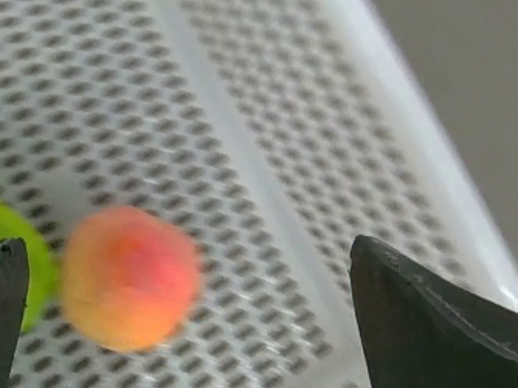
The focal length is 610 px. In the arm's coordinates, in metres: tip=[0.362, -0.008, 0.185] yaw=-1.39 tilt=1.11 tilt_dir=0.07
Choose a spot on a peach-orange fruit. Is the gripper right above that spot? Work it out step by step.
Peach-orange fruit: pixel (129, 277)
Spot straight below the gripper: (136, 278)
Offset right in the picture ≈ -0.003 m
Offset up in the picture ≈ 0.001 m
Picture right, in the arm's axes = (cos(yaw), sin(yaw)) = (cos(-1.39), sin(-1.39)) = (0.180, -0.984)
Picture up, in the arm's axes = (-sin(yaw), cos(yaw)) = (0.984, 0.180)
Move = offset right × picture right + offset up × picture up = -0.003 × (0.180, -0.984) + 0.001 × (0.984, 0.180) = (0.000, 0.003) m
Goal = tip + move = (0.362, -0.008) + (0.000, 0.003) = (0.362, -0.005) m
Distance to move = √(0.000² + 0.003²) = 0.003 m
Lined up (within 0.02 m)? 0.003 < 0.02, so yes
